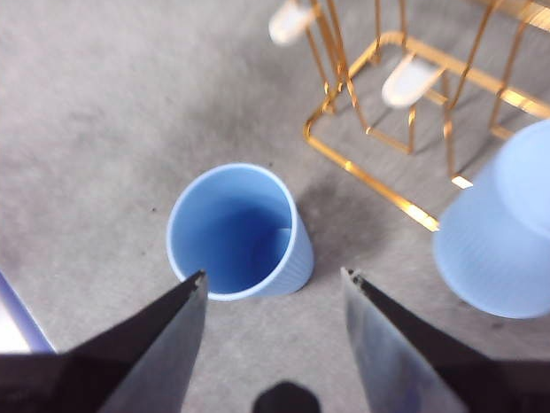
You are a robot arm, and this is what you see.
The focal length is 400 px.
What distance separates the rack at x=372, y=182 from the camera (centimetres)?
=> The distance from the camera to the rack at x=372, y=182 is 32.6 cm.
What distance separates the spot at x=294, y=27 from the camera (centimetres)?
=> The distance from the camera to the spot at x=294, y=27 is 21.6 cm.
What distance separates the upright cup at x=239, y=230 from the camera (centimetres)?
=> The distance from the camera to the upright cup at x=239, y=230 is 31.4 cm.
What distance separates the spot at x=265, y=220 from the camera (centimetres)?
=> The distance from the camera to the spot at x=265, y=220 is 32.3 cm.
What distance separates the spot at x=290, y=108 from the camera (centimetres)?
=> The distance from the camera to the spot at x=290, y=108 is 37.2 cm.
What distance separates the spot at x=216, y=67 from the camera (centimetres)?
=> The distance from the camera to the spot at x=216, y=67 is 41.3 cm.
